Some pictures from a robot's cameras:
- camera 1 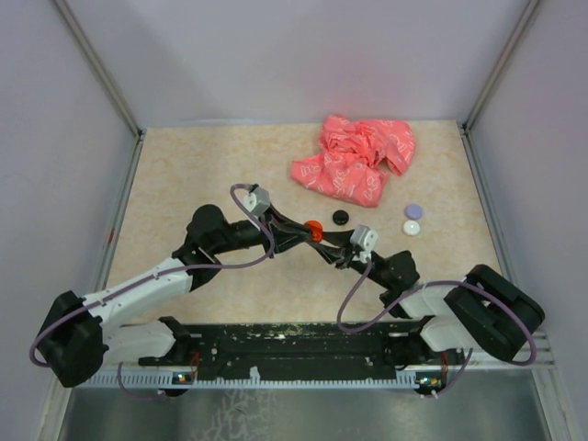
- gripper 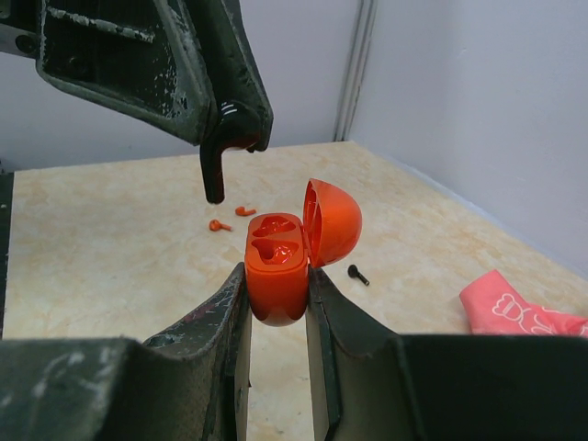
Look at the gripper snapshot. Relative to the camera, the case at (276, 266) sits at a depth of 11.0 centimetres.
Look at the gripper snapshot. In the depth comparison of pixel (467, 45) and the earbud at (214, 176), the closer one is the earbud at (214, 176).
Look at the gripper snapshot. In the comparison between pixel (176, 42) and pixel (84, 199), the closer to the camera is pixel (176, 42).
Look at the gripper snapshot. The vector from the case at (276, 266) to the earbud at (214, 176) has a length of 3.3 centimetres.
